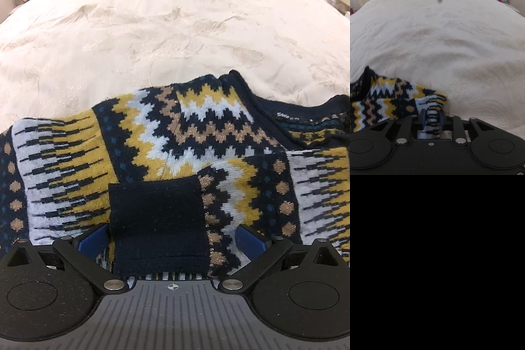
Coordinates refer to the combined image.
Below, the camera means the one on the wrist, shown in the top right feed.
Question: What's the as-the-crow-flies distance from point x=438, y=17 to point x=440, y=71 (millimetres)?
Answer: 221 millimetres

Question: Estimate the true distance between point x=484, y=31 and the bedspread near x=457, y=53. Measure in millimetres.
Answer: 128 millimetres

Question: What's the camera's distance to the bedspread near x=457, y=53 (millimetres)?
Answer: 191 millimetres

